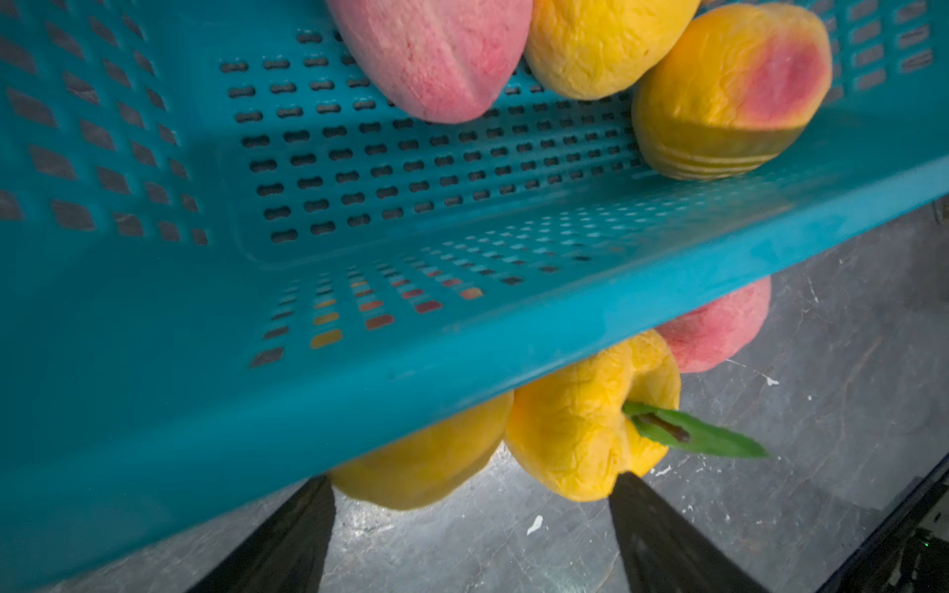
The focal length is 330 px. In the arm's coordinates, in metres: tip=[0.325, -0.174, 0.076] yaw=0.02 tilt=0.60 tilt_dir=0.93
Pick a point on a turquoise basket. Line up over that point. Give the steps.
Turquoise basket: pixel (291, 268)
Spot straight below the gripper: (463, 476)
Gap right in the picture ~ -0.052 m
Gap up in the picture ~ 0.062 m
Picture right, in the arm's axes = (cos(yaw), sin(yaw)) = (cos(0.02), sin(0.02)) = (1.000, 0.020)
Picture up, in the arm's axes = (-sin(yaw), cos(yaw)) = (-0.020, 1.000)
Move = gap right * picture right + gap up * picture up = -0.052 * (1.000, 0.020) + 0.062 * (-0.020, 1.000) = (-0.053, 0.061) m
Goal = tip + move = (0.325, -0.174) + (-0.053, 0.061) = (0.272, -0.113) m
Distance to move = sqrt((-0.053)**2 + 0.061**2) = 0.081 m
Lined up before the move (within 0.02 m)? 0.081 >= 0.02, so no
